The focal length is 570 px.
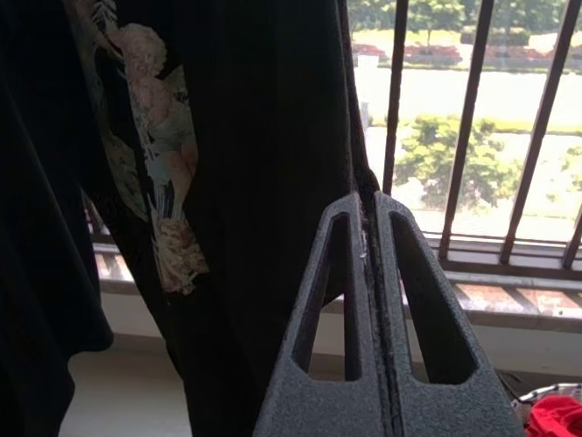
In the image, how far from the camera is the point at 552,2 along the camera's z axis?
0.935 m

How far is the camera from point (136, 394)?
4.410 feet

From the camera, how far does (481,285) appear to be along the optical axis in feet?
4.105

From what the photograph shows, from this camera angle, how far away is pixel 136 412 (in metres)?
1.315

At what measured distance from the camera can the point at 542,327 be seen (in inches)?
47.57

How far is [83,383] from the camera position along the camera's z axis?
4.498ft

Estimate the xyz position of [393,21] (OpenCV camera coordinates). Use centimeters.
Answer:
(17.9, -34.4, 99.8)

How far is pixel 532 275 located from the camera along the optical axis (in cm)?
123.1

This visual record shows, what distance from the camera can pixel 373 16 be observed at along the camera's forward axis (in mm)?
995

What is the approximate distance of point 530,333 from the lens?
1.227 m

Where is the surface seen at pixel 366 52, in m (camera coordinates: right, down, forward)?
(0.136, -0.300, 1.039)
